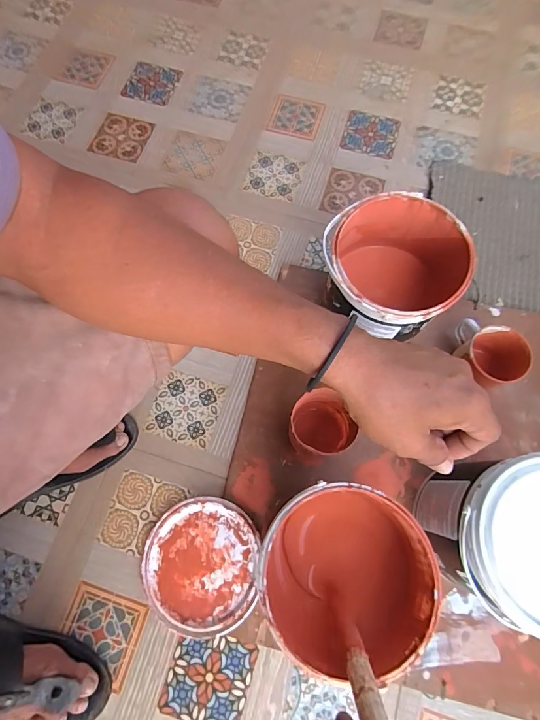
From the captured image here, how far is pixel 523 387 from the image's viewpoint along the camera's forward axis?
2.000ft

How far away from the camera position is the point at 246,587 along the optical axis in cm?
53.5

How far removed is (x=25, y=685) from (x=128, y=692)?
0.424ft

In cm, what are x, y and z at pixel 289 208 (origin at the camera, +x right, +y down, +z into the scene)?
(3.8, -30.0, 75.0)

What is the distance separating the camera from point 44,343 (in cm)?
30.9

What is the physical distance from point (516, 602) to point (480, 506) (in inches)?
3.59

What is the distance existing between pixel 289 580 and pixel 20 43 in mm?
1261

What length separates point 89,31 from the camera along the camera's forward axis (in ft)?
2.976

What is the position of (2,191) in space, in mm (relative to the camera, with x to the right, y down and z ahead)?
(-161, -102, 229)

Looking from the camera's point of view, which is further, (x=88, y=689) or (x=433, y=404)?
(x=88, y=689)

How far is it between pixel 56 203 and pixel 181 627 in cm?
54.6

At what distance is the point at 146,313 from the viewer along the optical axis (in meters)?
0.259

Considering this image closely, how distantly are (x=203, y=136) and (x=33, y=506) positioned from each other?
762 mm

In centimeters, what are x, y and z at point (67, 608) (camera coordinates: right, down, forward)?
(-29.1, 35.7, 54.5)

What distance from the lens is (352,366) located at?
25.5 centimetres

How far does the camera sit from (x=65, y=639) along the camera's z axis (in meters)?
0.528

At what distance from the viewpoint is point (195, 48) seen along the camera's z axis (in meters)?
0.889

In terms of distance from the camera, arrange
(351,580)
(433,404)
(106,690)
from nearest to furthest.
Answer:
(433,404) → (351,580) → (106,690)

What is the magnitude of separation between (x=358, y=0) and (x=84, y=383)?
1103mm

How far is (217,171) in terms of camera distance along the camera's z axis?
0.779 meters

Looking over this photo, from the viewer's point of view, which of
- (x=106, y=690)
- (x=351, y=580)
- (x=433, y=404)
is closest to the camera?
(x=433, y=404)

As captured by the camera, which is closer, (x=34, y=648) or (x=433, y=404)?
(x=433, y=404)

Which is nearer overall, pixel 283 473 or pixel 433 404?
pixel 433 404
